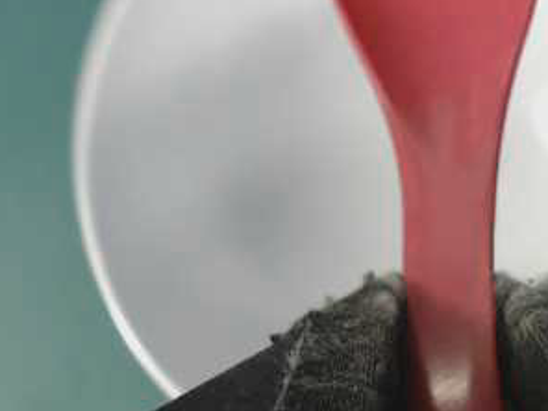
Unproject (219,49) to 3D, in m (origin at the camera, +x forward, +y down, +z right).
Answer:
(0.297, -0.038, -0.013)

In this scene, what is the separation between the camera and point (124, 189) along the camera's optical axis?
279mm

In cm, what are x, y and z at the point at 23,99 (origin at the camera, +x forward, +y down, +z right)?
(36.3, -3.1, -7.3)

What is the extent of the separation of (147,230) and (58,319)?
0.074m

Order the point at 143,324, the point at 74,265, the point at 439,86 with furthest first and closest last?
the point at 74,265, the point at 143,324, the point at 439,86

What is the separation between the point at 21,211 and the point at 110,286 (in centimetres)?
9.7

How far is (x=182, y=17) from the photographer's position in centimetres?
29.0

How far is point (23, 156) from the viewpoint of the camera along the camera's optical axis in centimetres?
35.7

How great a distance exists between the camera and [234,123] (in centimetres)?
29.8

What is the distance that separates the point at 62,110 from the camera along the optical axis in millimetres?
357

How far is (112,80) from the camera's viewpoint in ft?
0.924

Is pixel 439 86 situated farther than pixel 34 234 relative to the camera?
No

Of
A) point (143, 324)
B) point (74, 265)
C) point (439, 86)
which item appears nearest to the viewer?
point (439, 86)

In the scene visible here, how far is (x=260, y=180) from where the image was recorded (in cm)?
29.8

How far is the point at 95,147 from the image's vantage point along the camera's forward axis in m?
0.277

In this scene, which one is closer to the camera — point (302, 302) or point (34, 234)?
point (302, 302)

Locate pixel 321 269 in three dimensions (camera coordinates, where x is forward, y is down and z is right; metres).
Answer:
(0.291, 0.015, 0.011)

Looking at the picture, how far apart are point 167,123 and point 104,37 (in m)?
0.025

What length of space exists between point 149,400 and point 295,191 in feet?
0.233

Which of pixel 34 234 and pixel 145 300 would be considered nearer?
pixel 145 300

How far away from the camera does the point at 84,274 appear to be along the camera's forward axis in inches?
13.37

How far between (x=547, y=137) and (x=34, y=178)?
0.150 m
